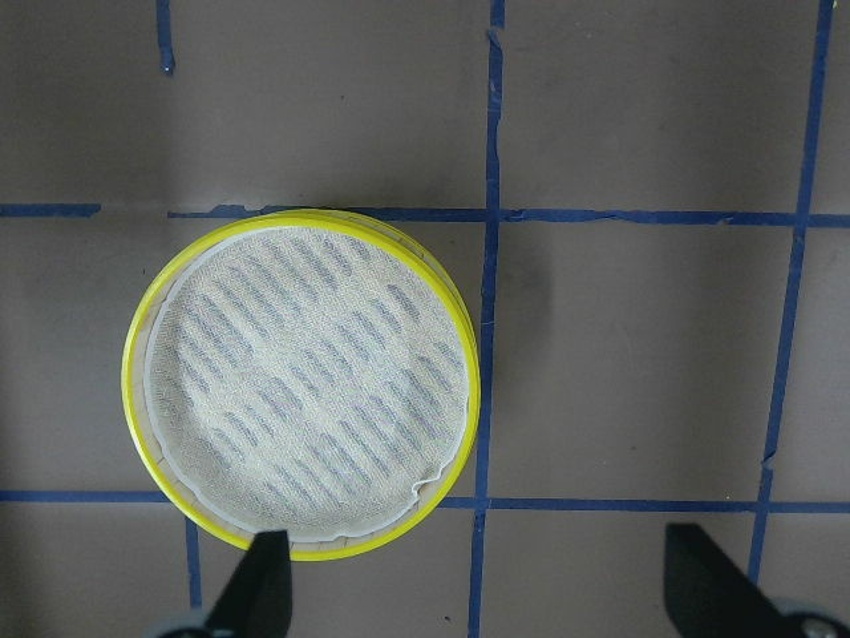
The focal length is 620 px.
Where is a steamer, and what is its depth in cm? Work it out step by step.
Location: (306, 398)
Edges: (121, 384), (480, 384)
Apparent size = 480 - 121 = 359 px
True size ≈ 22.0 cm
Depth = focal length × true size / apparent size = 620 × 22.0 / 359 = 38.0 cm
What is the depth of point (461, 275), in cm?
47.9
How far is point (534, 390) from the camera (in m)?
0.496
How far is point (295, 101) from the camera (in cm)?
45.6
